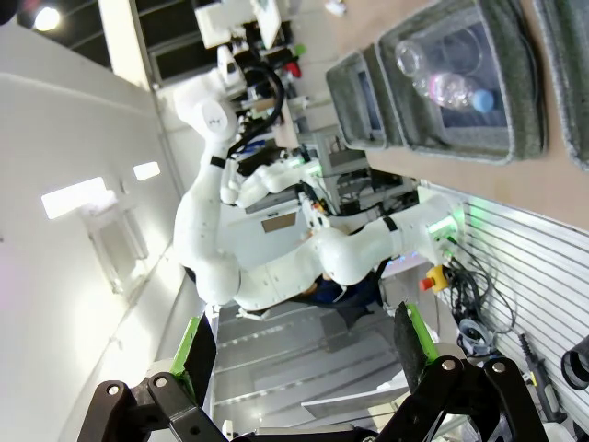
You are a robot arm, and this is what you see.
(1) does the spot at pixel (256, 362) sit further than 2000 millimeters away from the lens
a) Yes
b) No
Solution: a) Yes
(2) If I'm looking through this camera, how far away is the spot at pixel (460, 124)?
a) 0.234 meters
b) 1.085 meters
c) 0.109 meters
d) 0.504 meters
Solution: d) 0.504 meters
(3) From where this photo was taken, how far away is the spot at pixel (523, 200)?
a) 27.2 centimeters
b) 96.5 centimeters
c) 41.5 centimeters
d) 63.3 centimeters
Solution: c) 41.5 centimeters
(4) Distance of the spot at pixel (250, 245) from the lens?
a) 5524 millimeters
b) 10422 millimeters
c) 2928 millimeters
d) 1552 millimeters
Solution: a) 5524 millimeters
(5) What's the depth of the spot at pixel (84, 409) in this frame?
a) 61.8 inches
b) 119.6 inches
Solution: a) 61.8 inches
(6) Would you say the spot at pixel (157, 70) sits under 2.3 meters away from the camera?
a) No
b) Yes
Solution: a) No
